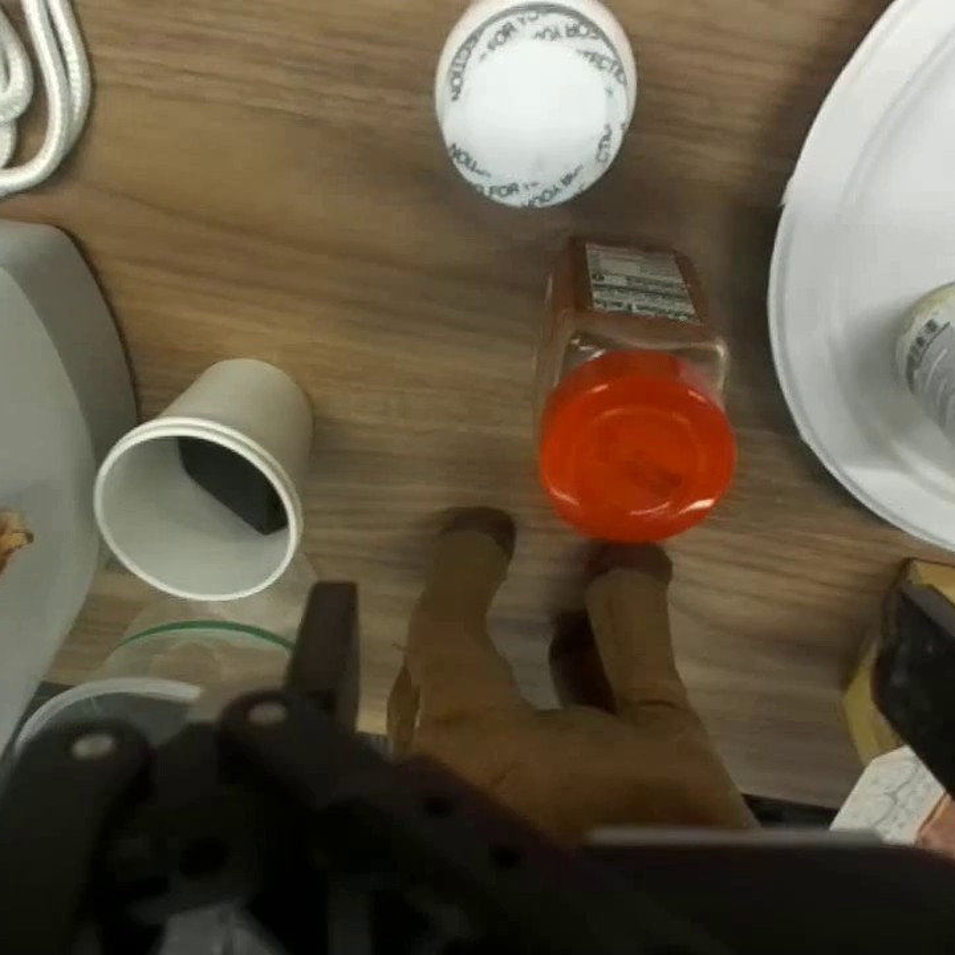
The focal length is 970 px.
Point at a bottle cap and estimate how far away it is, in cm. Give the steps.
Pixel: (637, 435)
Edge pixels: (540, 446), (734, 446)
Span in pixels = 734 - 540 = 194 px
Physical span ≈ 4.3 cm
Distance = focal length * physical span / span in pixels = 970 * 4.3 / 194 = 21.5 cm
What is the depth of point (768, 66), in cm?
27.2
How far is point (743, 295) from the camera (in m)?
0.306
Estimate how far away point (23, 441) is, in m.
0.261
